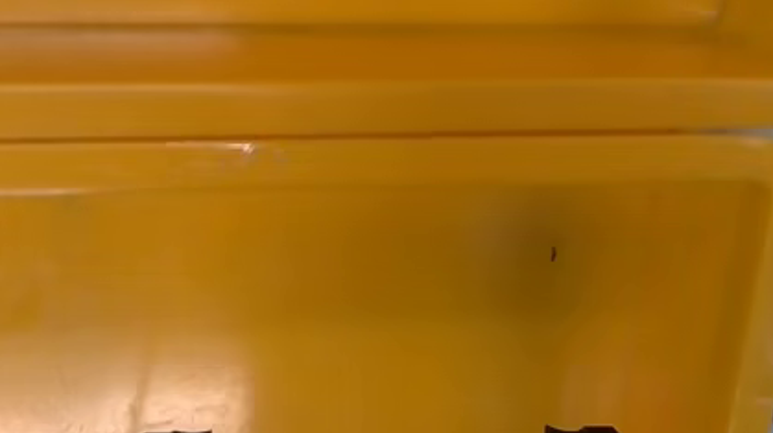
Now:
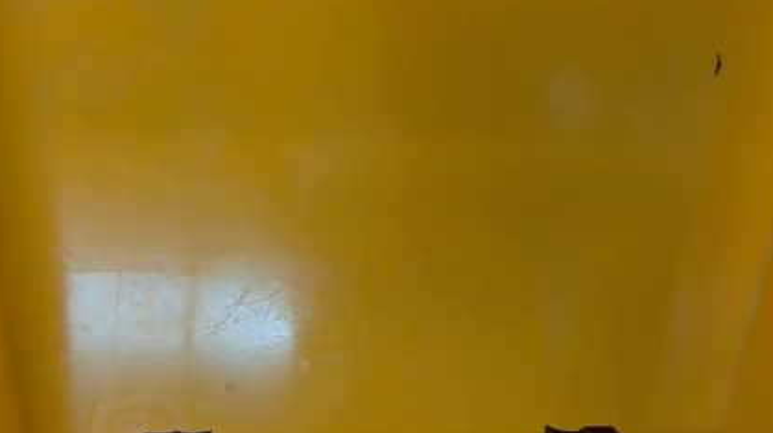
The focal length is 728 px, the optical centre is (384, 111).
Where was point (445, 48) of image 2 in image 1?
[303, 252]
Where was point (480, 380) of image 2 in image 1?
out of view
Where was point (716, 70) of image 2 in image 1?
[548, 258]
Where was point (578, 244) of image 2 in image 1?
[439, 413]
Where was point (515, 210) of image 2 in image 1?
[378, 387]
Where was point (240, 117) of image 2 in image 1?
[119, 318]
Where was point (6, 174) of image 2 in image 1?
out of view
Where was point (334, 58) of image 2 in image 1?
[203, 264]
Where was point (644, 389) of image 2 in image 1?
out of view
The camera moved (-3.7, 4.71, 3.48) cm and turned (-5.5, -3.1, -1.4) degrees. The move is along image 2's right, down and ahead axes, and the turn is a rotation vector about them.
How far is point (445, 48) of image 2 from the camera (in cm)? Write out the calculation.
Match in image 1: (303, 252)
Lens distortion: small
Without the rotation = (303, 252) rotated by (5.5, 3.1, 1.4) degrees = (341, 179)
Parallax in y = 179 - 48 = 131 px
Pixels from centre = 179 - 111 = 68 px
Depth = (focal length × move down - pixels from centre × move ahead) / parallax = (728 × 4.71 - 68 × 3.48) / 131 = (3428.88 - 236.64) / 131 = 3192.24 / 131 = 24.4 cm
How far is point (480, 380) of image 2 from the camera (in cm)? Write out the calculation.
Match in image 1: out of view, so can't triangulate
Depth by eye ≈ 29.8 cm
